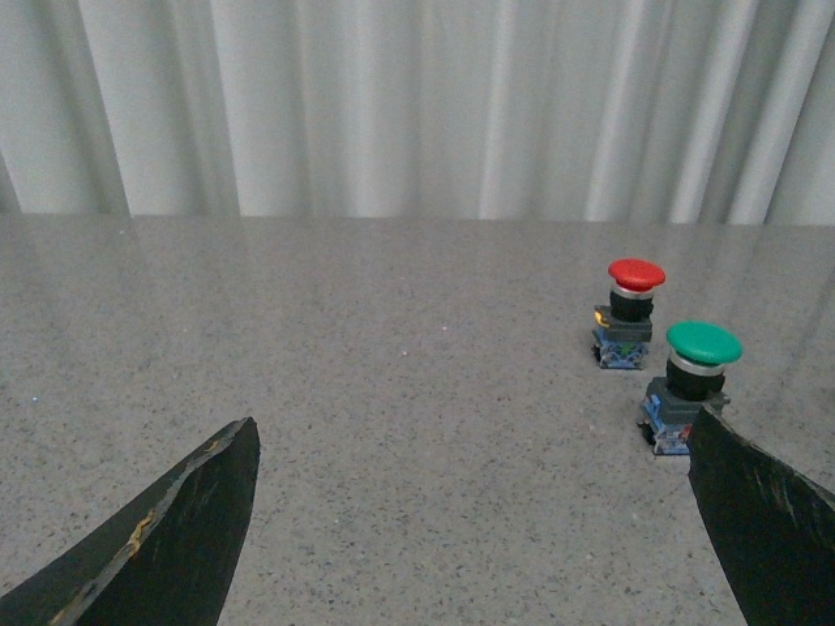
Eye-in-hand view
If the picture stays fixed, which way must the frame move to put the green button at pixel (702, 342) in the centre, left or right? right
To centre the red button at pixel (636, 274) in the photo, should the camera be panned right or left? right
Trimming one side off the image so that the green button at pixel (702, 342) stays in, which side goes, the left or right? left
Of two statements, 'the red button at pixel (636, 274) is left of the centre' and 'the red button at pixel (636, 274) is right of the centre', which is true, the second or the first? the second
